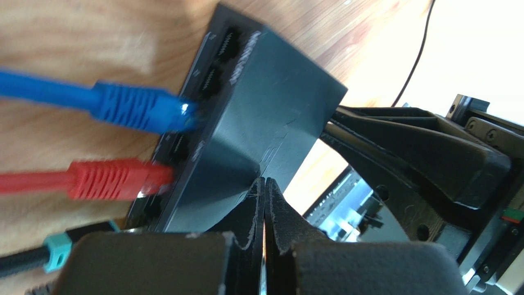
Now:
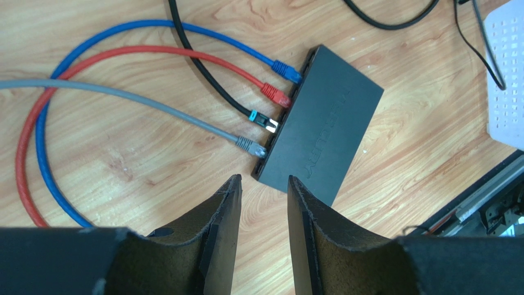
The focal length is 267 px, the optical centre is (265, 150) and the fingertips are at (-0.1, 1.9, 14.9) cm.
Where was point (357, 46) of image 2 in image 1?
[348, 15]
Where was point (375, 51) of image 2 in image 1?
[364, 21]
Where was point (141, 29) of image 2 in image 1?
out of view
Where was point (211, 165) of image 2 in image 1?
out of view
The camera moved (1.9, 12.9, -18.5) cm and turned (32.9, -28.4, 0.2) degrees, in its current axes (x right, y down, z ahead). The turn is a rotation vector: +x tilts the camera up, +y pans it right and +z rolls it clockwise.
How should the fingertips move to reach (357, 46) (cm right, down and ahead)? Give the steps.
In image 1: (348, 15)
Lens distortion: small
Without the rotation = (348, 15) rotated by (-32.9, 28.4, -0.2) degrees = (514, 166)
Shift in x = 514 − 357 = 157 px
Pixels from centre = 514 − 265 = 249 px
Depth = (focal length × move right − pixels from centre × move ahead) ÷ shift = (267 × 1.9 − 249 × (-18.5)) ÷ 157 = (507.3 − (-4606.5)) ÷ 157 = 5113.8 ÷ 157 = 32.6 cm
Right of the camera = (x − centre x) × depth ÷ focal length = (357 − 265) × 32.6 ÷ 267 = 11.2 cm
Down from the camera = (y − centre y) × depth ÷ focal length = (46 − 150) × 32.6 ÷ 267 = -12.7 cm
Offset = (right, down, depth) − fingertips = (11.2, -12.7, 32.6) − (-0.1, 1.9, 14.9) = (11.3, -14.6, 17.7) cm
If I closed now, would that point be between the fingertips? no
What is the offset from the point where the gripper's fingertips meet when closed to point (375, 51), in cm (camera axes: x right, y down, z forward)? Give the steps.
In image 1: (364, 21)
Lens distortion: small
Without the rotation = (364, 21) rotated by (-32.9, 28.4, -0.2) degrees = (542, 170)
Shift in x = 542 − 375 = 167 px
Pixels from centre = 542 − 265 = 277 px
Depth = (focal length × move right − pixels from centre × move ahead) ÷ shift = (267 × 1.9 − 277 × (-18.5)) ÷ 167 = (507.3 − (-5124.5)) ÷ 167 = 5631.8 ÷ 167 = 33.7 cm
Right of the camera = (x − centre x) × depth ÷ focal length = (375 − 265) × 33.7 ÷ 267 = 13.9 cm
Down from the camera = (y − centre y) × depth ÷ focal length = (51 − 150) × 33.7 ÷ 267 = -12.5 cm
Offset = (right, down, depth) − fingertips = (13.9, -12.5, 33.7) − (-0.1, 1.9, 14.9) = (14.0, -14.4, 18.8) cm
If I closed now, would that point be between the fingertips? no
